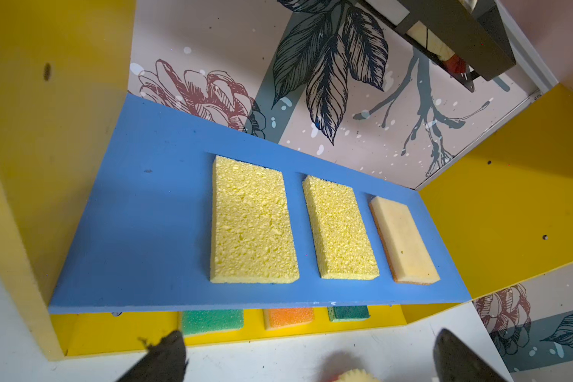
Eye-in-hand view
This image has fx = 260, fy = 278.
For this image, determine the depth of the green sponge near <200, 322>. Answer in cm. It's roughly 28.6 cm from the lens.
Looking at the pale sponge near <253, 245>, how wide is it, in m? 0.076 m or so.
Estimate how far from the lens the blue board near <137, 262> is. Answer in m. Its depth is about 0.184 m.
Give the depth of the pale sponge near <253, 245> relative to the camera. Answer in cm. About 22.6 cm from the camera.
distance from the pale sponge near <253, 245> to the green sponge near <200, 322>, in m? Around 0.132 m.
